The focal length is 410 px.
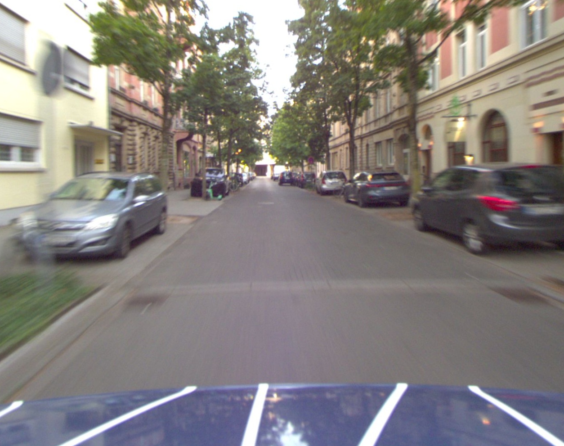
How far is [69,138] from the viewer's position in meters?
13.4

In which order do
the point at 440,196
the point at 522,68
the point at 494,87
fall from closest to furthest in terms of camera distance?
the point at 440,196 → the point at 522,68 → the point at 494,87

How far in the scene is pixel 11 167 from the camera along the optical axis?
1053 centimetres

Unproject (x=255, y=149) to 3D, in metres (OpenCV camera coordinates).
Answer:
(-3.20, -8.42, 45.47)

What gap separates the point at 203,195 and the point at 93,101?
7591mm

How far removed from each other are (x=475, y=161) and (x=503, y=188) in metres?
10.5

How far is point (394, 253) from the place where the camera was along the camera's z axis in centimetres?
808

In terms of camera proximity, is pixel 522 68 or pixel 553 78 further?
pixel 522 68

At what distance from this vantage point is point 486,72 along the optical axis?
14.8m

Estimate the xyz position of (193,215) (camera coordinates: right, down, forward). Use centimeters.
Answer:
(-323, -29, 1445)

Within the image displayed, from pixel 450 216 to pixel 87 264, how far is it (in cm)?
656

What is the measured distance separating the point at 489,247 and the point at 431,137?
577 inches

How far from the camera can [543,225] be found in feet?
21.8

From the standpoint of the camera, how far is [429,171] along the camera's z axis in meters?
21.9

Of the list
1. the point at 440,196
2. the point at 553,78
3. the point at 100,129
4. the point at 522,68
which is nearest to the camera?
the point at 440,196

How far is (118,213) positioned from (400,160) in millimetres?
21040

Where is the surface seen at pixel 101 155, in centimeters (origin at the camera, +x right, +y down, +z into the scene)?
(-758, -282, 1643)

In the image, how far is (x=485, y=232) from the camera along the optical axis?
22.7 ft

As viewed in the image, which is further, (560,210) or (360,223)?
(360,223)

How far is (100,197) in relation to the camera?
910 cm

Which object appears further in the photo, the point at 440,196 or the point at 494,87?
the point at 494,87

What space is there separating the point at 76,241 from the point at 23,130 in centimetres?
677

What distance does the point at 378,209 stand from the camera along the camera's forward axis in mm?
15634
